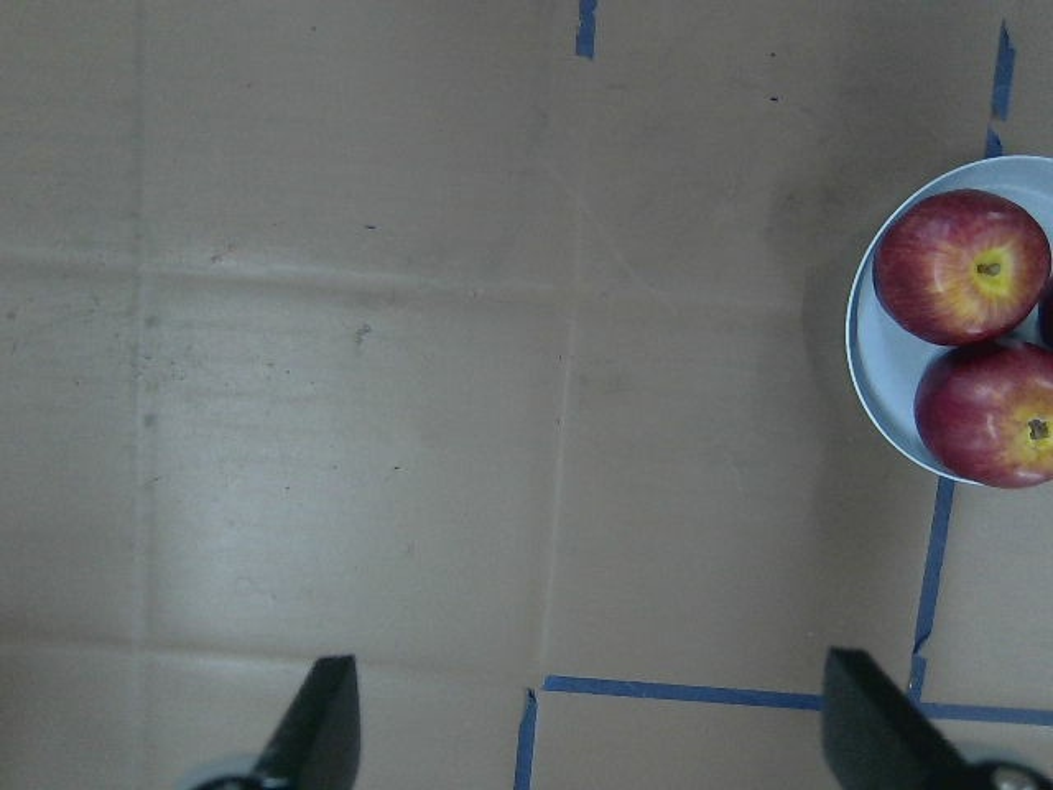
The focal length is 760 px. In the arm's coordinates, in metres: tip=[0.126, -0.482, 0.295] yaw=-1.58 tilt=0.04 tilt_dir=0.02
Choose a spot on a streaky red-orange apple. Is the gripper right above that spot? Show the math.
Streaky red-orange apple: at (963, 262)
Spot straight below the gripper: (555, 465)
Offset right in the image ~ 0.196 m
Offset up in the image ~ 0.107 m
Image right, in the arm's axes = (cos(yaw), sin(yaw)) = (cos(-1.58), sin(-1.58)) = (-0.009, -1.000)
Image up, in the arm's axes = (-sin(yaw), cos(yaw)) = (1.000, -0.009)
Move = offset right * image right + offset up * image up = 0.196 * (-0.009, -1.000) + 0.107 * (1.000, -0.009) = (0.105, -0.197) m
Goal = tip + move = (0.126, -0.482) + (0.105, -0.197) = (0.231, -0.679) m
Length of the move = sqrt(0.105**2 + (-0.197)**2) = 0.223 m
Lined up (within 0.02 m)? 0.223 >= 0.02, so no
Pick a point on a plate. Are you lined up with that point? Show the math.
Plate: at (890, 357)
Spot straight below the gripper: (555, 465)
Offset right in the image ~ 0.191 m
Offset up in the image ~ 0.060 m
Image right, in the arm's axes = (cos(yaw), sin(yaw)) = (cos(-1.58), sin(-1.58)) = (-0.009, -1.000)
Image up, in the arm's axes = (-sin(yaw), cos(yaw)) = (1.000, -0.009)
Move = offset right * image right + offset up * image up = 0.191 * (-0.009, -1.000) + 0.060 * (1.000, -0.009) = (0.058, -0.192) m
Goal = tip + move = (0.126, -0.482) + (0.058, -0.192) = (0.184, -0.674) m
Length of the move = sqrt(0.058**2 + (-0.192)**2) = 0.201 m
Lined up (within 0.02 m)? 0.201 >= 0.02, so no
